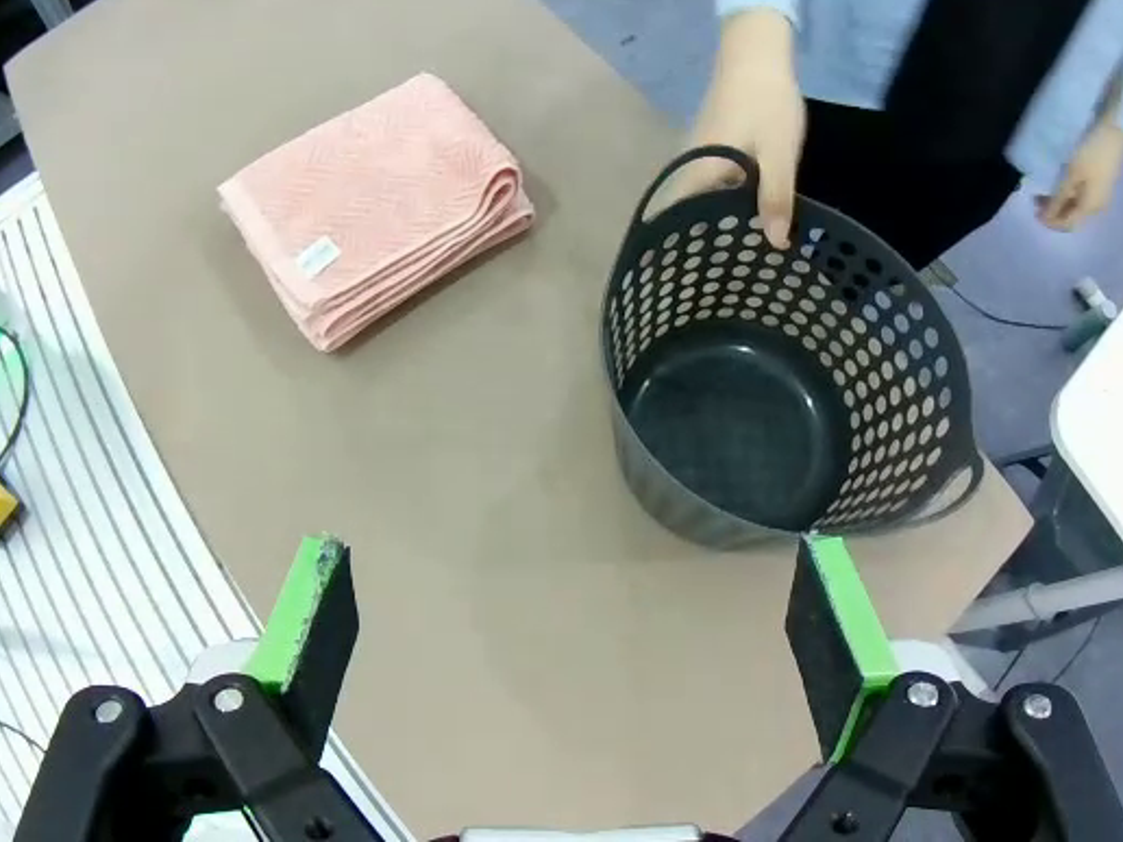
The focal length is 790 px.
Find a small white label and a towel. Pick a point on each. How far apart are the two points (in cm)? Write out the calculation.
Small white label: at (321, 253), depth ≈ 66.9 cm
Towel: at (388, 194), depth ≈ 69.4 cm
Difference in the image plane ≈ 7.8 cm
Depth difference = 69.4 - 66.9 = 2.5 cm
Straight-line distance = √(difference in the image plane² + depth difference²) = √(7.8² + 2.5²) = 8.2 cm
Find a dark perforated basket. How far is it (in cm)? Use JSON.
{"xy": [791, 384], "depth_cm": 67.6}
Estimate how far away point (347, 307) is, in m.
0.664
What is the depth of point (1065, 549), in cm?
105.4
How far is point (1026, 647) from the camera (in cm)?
134.2
